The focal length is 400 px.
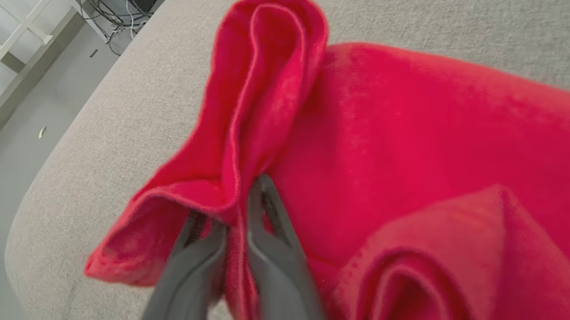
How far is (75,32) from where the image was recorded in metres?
2.198

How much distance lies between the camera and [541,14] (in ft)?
0.535

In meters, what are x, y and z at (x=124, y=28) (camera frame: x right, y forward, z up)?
(-0.673, 1.590, 0.553)

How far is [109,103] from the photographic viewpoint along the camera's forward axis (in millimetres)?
411

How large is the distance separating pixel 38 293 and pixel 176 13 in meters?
0.329

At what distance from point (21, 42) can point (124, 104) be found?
2306 millimetres

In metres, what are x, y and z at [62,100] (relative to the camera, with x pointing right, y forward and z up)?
(-1.144, 1.910, 0.308)

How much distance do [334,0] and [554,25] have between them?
0.130 m

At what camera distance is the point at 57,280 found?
28.6 cm

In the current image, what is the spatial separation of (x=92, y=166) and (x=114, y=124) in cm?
4.6

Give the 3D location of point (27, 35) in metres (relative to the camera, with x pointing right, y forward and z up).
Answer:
(-1.504, 2.131, 0.732)

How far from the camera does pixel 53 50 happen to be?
7.146ft

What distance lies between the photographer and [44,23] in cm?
211.5

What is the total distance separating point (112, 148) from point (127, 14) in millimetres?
1401

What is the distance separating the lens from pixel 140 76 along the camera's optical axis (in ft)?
1.296

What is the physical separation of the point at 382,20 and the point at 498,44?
0.065m

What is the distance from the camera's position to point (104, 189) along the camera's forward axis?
303 mm

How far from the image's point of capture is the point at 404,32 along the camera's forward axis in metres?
0.200
